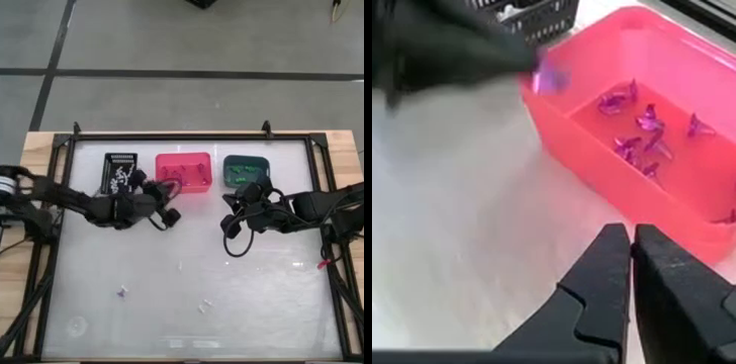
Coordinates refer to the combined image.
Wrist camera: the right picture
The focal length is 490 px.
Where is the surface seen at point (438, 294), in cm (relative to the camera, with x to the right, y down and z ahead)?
(-7.2, 7.1, 31.3)

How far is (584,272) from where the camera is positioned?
0.081 meters

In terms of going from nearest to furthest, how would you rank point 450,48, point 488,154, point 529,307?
point 450,48 → point 529,307 → point 488,154

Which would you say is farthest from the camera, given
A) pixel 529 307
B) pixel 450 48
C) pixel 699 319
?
pixel 529 307

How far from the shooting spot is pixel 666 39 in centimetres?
36.6

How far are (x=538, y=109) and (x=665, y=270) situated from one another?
0.854 feet

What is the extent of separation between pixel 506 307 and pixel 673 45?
0.226m

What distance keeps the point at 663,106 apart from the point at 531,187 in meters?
0.129

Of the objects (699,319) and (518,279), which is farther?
(518,279)

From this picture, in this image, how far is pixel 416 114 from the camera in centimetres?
41.7

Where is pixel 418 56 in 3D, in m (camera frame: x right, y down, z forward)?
(-0.063, -0.059, 0.232)

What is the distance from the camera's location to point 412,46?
22.7 centimetres

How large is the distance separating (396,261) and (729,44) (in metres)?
0.340

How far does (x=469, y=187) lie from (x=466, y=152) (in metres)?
0.035

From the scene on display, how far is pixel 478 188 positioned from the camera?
362 mm

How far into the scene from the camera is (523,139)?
0.389 metres

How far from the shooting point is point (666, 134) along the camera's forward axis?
1.222 ft

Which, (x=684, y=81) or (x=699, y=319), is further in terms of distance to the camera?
(x=684, y=81)

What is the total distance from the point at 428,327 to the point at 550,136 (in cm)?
14.9

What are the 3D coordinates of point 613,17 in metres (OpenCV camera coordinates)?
(0.046, -0.127, 0.369)

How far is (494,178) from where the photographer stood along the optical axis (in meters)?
0.367

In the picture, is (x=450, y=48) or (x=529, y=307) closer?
(x=450, y=48)

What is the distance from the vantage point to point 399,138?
0.402 meters
